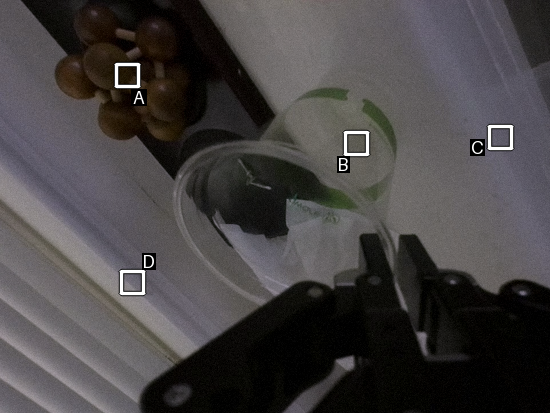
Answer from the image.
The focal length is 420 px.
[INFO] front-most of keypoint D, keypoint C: Keypoint C
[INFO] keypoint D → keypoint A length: 16.0 cm
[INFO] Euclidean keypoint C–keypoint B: 7.9 cm
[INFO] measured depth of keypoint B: 24.1 cm
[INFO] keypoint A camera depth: 23.5 cm
